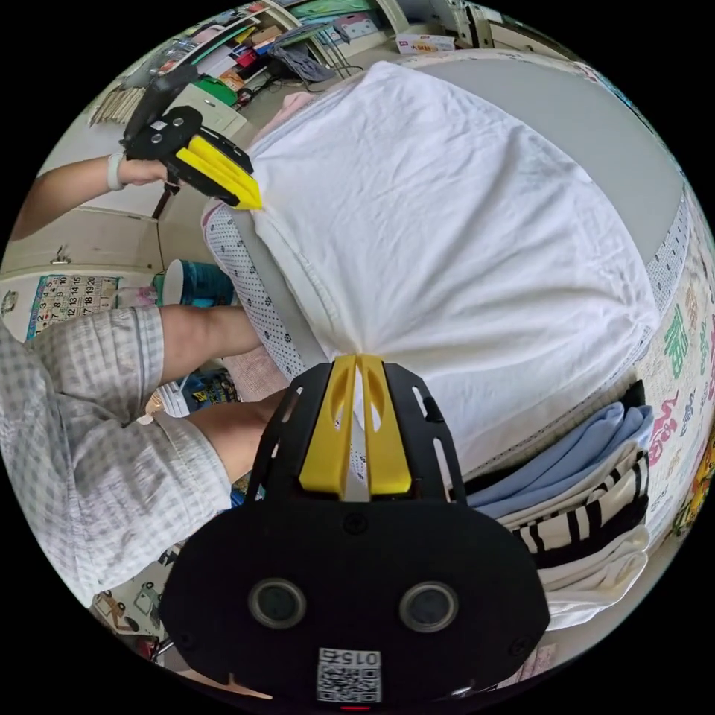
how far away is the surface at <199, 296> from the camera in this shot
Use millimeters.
About 674 millimeters.
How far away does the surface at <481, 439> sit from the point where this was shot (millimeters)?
About 192 millimeters.
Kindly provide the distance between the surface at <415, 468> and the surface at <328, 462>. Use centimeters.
About 2.9 centimeters.
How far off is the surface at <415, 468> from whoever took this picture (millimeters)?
About 64 millimeters.
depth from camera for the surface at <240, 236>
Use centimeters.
About 24.7 centimeters.
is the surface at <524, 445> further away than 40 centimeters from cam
No.
